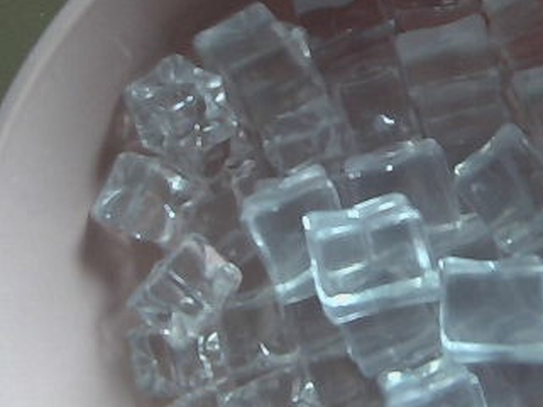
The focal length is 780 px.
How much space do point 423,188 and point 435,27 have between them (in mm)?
40

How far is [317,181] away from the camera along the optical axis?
0.19 m

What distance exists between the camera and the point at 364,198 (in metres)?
0.19

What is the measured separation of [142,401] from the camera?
0.21 m

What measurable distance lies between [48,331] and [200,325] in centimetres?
3.6

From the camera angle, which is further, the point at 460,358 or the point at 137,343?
the point at 137,343

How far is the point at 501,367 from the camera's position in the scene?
18.8 cm

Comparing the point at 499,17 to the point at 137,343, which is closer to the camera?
the point at 499,17

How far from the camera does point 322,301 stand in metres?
0.19

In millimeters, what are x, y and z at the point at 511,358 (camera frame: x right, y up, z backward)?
(57, -37, -186)

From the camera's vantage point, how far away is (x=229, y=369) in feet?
0.67

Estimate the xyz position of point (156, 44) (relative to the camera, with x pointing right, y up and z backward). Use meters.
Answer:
(-0.027, 0.037, -0.183)

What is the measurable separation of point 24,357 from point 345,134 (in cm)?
8.8

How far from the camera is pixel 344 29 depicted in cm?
19.3

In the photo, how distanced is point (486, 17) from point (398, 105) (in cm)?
3.1

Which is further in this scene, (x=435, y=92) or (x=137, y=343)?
(x=137, y=343)

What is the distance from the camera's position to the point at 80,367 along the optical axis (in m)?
0.20

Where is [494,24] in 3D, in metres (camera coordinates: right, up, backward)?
(0.055, 0.044, -0.186)

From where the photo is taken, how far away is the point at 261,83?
0.19 metres

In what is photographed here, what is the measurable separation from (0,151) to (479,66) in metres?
0.11
